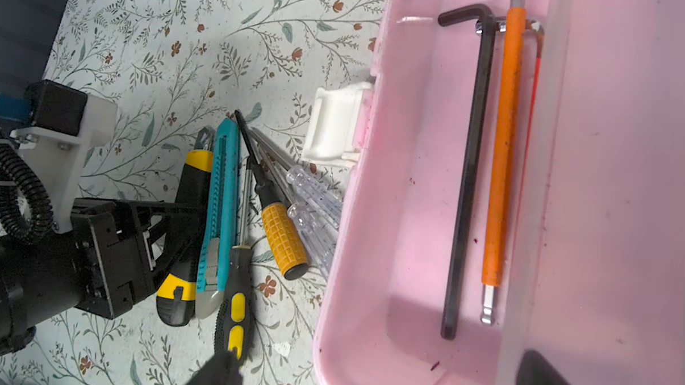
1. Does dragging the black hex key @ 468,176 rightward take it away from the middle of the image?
yes
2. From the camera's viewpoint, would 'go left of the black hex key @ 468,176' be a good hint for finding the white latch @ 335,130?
yes
